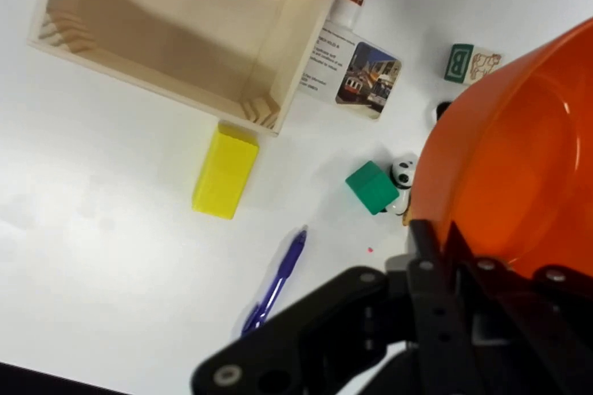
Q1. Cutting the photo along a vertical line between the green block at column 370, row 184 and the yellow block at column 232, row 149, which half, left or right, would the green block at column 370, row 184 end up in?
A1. Right.

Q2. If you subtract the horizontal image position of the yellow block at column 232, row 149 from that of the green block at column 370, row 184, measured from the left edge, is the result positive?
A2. Yes.

